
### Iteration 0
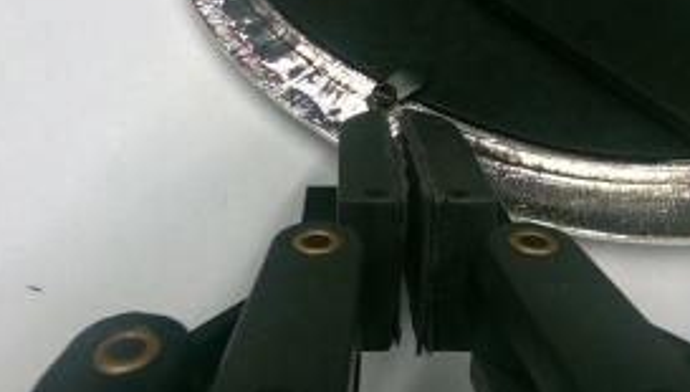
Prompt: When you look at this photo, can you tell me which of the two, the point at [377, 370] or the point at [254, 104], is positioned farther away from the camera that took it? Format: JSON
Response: {"estimate": "point at [254, 104]"}

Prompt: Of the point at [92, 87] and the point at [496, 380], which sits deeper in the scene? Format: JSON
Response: {"estimate": "point at [92, 87]"}

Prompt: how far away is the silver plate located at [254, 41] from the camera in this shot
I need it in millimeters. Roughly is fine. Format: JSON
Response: {"estimate_mm": 119}

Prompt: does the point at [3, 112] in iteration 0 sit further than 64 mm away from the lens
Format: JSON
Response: {"estimate": true}

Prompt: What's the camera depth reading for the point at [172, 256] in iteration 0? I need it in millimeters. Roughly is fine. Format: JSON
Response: {"estimate_mm": 110}


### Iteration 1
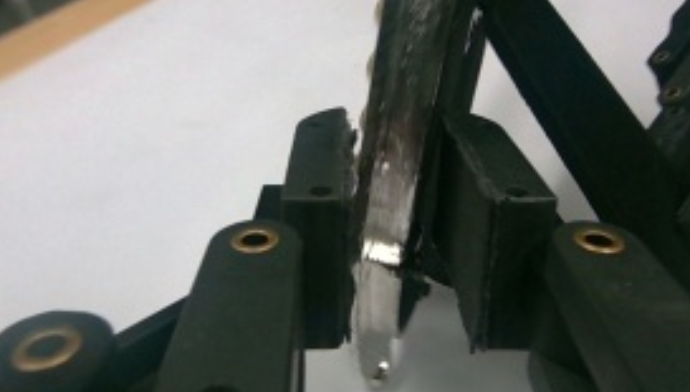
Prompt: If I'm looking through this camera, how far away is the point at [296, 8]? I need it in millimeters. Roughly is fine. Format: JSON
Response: {"estimate_mm": 397}

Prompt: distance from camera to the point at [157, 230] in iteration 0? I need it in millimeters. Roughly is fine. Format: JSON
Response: {"estimate_mm": 112}

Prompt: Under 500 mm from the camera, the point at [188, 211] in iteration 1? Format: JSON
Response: {"estimate": true}

